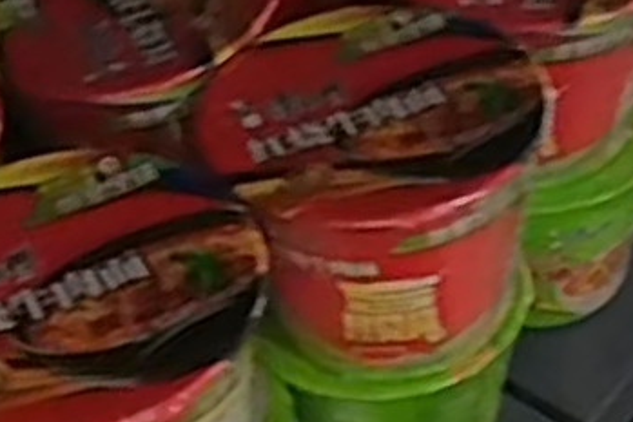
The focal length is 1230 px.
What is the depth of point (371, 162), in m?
0.464
